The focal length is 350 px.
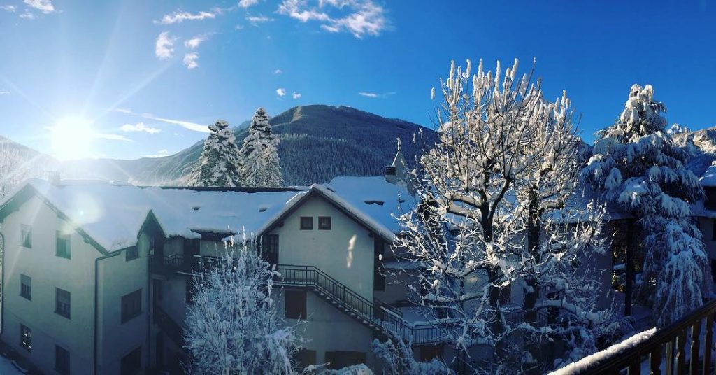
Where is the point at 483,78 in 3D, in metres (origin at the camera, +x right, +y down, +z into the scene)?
(3.70, -3.23, 10.36)

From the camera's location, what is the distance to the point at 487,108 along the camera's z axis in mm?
10453

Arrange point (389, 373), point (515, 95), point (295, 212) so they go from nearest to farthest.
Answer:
point (515, 95), point (389, 373), point (295, 212)

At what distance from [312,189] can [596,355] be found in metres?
17.8

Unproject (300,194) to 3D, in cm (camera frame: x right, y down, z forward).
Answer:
(-326, 37, 1981)

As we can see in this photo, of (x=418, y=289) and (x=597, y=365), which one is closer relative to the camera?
(x=597, y=365)

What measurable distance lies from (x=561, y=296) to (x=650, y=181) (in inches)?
487

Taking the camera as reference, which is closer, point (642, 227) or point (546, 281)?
point (546, 281)

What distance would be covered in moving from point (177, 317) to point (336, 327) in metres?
10.6

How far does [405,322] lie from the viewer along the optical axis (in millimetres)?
17812

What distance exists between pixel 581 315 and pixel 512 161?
5.54m

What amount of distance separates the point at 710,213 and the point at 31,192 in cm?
4478

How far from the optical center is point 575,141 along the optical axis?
12422 mm

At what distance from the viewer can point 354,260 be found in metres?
20.1

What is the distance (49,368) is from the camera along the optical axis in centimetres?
2044

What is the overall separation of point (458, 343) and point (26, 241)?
85.6ft

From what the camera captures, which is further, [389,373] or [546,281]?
[389,373]

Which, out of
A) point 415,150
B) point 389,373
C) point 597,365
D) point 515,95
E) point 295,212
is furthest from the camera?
point 295,212

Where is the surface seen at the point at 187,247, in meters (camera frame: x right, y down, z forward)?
(-10.96, 3.83, 22.52)

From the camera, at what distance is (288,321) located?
66.4 ft

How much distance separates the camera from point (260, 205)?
23.6 m

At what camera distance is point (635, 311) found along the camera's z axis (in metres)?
24.3

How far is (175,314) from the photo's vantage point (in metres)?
22.4
